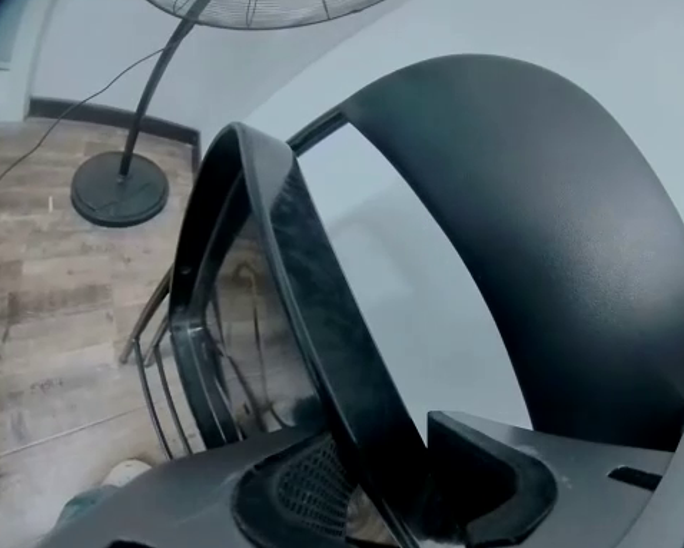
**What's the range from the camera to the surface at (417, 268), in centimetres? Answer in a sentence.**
The surface at (417, 268) is at a depth of 34.0 centimetres.

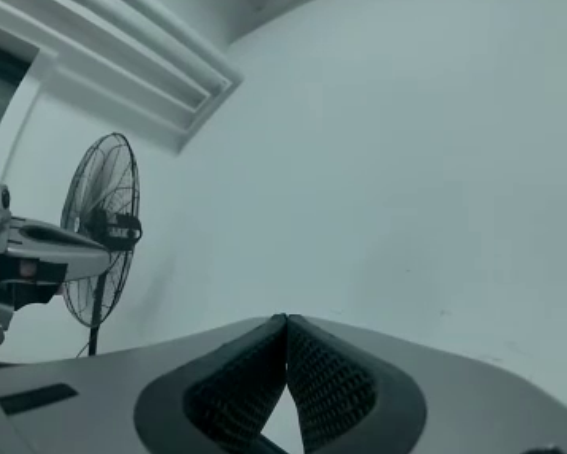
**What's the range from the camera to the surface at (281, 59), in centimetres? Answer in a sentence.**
The surface at (281, 59) is at a depth of 105.7 centimetres.

